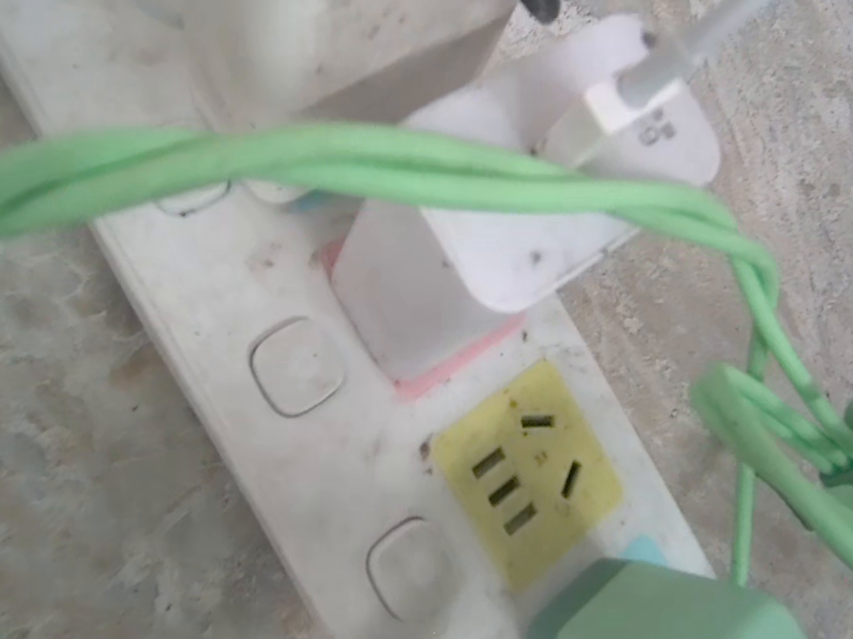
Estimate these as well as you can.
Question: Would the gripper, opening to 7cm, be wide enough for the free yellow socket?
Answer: yes

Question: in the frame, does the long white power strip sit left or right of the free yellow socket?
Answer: left

